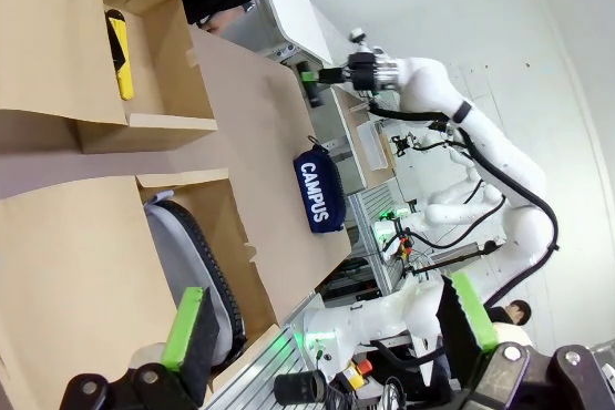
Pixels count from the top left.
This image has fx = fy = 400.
Q1. From the image, estimate how long the navy pouch really is.
Options: 45.8 cm | 9.7 cm | 21.1 cm | 4.5 cm
A1. 21.1 cm

Q2. what is distance of the navy pouch to the camera
Options: 102.1 cm | 147.4 cm | 70.8 cm
A2. 102.1 cm

